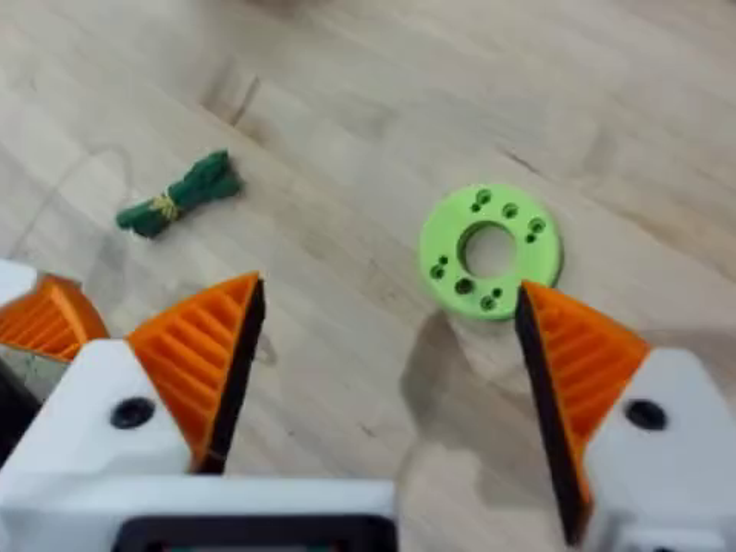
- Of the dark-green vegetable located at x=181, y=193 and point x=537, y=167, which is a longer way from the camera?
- The dark-green vegetable located at x=181, y=193.
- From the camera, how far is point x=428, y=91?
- 40 cm.
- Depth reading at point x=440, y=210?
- 37 cm.
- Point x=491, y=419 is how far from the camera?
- 36 cm.
